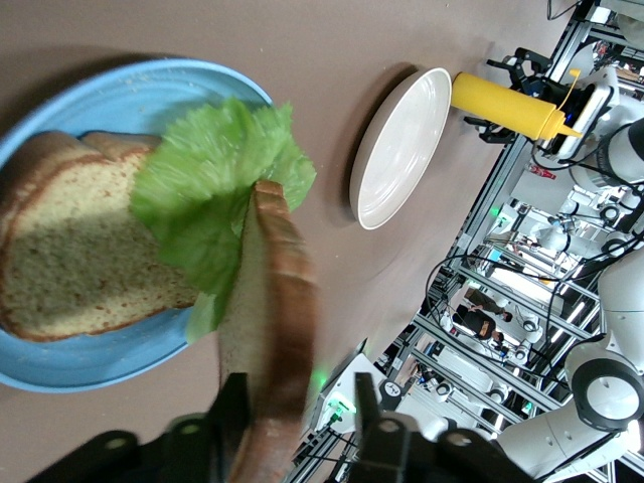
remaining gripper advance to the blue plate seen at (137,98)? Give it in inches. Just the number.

1.2

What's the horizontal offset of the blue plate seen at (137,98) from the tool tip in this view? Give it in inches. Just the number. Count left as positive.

3.1

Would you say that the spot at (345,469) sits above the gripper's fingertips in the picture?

no

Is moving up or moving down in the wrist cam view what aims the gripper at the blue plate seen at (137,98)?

up

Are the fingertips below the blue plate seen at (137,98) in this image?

yes

